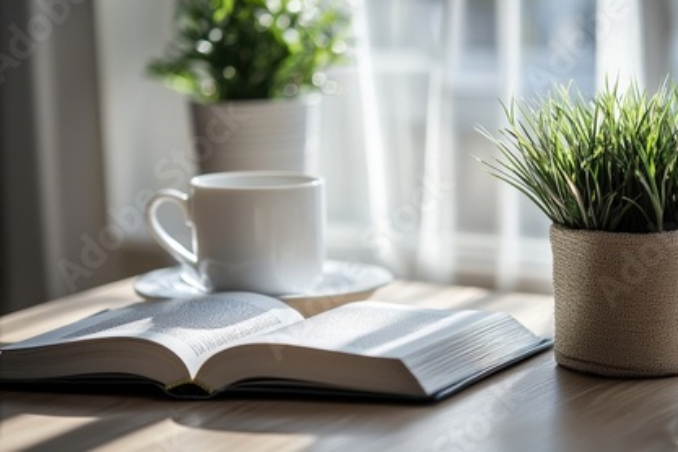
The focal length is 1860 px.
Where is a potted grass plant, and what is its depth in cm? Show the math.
Pixel: (628, 217)
Edges: (615, 86), (644, 376)
Size in pixels = √((644 - 615)² + (376 - 86)²) = 291 px
True size ≈ 15.1 cm
Depth = focal length · true size / size in pixels = 1860 · 15.1 / 291 = 96.5 cm
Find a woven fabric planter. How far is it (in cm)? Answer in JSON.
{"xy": [633, 301], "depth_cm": 95.2}
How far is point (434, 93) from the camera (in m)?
1.399
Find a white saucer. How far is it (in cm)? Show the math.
Pixel: (304, 303)
Edges: (135, 286), (392, 277)
Size in pixels = √((392 - 135)² + (286 - 277)²) = 257 px
True size ≈ 15.9 cm
Depth = focal length · true size / size in pixels = 1860 · 15.9 / 257 = 115.1 cm
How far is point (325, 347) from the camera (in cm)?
94.2
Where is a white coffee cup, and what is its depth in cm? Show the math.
Pixel: (249, 230)
Edges: (147, 220), (322, 238)
Size in pixels = √((322 - 147)² + (238 - 220)²) = 176 px
True size ≈ 10.6 cm
Depth = focal length · true size / size in pixels = 1860 · 10.6 / 176 = 112.0 cm
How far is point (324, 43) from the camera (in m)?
1.363
